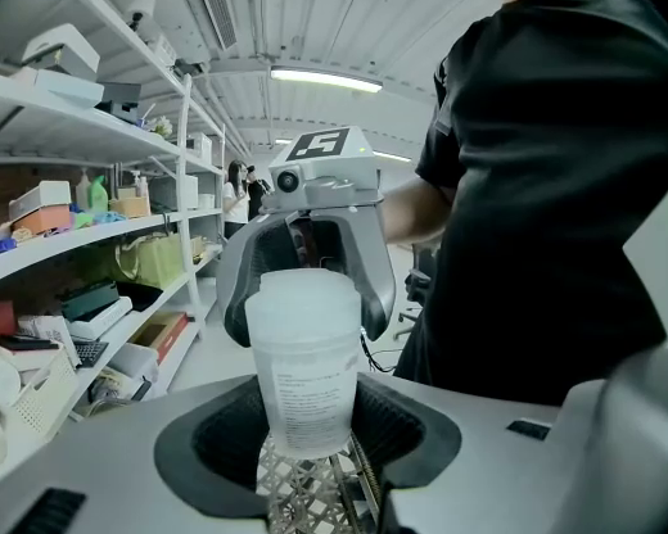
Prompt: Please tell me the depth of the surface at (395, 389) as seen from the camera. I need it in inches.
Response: 3.2 inches

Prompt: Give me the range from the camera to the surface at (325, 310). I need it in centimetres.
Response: 7.1 centimetres

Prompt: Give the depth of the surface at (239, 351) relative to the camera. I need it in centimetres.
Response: 131.5 centimetres

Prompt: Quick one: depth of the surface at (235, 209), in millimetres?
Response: 1970 millimetres

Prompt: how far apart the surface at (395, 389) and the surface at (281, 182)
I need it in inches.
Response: 6.0 inches

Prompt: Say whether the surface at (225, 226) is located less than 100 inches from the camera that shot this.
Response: yes

